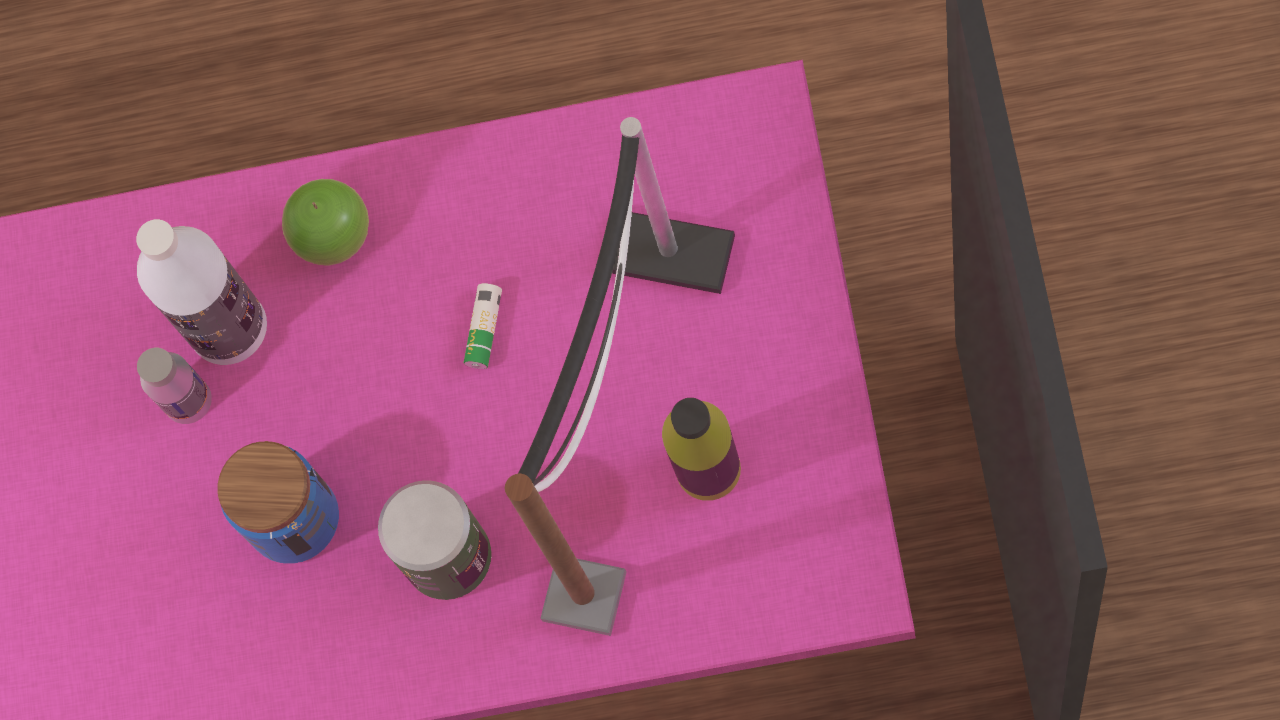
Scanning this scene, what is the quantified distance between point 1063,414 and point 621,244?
0.365 m

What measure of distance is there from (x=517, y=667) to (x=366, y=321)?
333 mm

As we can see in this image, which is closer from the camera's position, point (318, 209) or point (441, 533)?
point (441, 533)

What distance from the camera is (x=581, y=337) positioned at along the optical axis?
2037 mm

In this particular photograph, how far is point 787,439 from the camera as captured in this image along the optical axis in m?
2.272

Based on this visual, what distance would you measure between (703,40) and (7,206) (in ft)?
2.907

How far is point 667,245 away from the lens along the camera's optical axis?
7.521ft

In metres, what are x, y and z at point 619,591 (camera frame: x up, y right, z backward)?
(-0.189, -0.017, -2.236)

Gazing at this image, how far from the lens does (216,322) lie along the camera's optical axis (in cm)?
225.9

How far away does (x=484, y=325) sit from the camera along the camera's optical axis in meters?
2.313

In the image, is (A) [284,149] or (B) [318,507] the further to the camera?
(A) [284,149]

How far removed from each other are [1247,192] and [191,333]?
1.448m

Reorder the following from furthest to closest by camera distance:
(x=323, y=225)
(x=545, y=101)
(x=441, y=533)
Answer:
1. (x=545, y=101)
2. (x=323, y=225)
3. (x=441, y=533)

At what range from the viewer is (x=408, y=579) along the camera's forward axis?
2236mm

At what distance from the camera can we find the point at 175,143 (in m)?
3.401

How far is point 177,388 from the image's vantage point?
7.447 ft

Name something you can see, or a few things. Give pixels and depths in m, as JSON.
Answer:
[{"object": "jar", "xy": [277, 502], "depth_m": 2.192}]

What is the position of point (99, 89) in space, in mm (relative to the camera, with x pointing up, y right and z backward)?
(339, -677, -3437)
